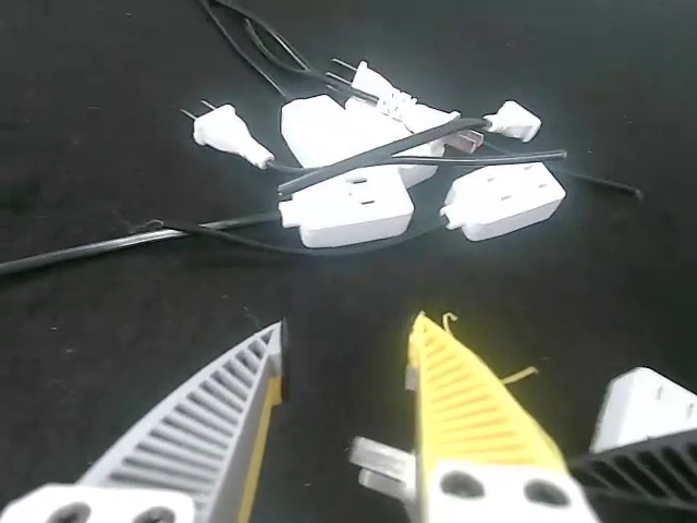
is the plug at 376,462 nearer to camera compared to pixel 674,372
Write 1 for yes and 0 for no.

1

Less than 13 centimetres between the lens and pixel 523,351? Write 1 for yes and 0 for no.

0

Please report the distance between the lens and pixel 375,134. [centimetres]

In this image, the depth of pixel 375,134 is roughly 23.5 centimetres.

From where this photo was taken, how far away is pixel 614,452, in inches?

From the lens, pixel 614,452 is about 4.0 inches away.

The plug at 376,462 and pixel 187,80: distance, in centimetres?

The estimated distance from pixel 187,80 to the plug at 376,462 is 20.9 centimetres.

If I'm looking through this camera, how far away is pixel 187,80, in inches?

Pixel 187,80 lies at roughly 10.4 inches from the camera.

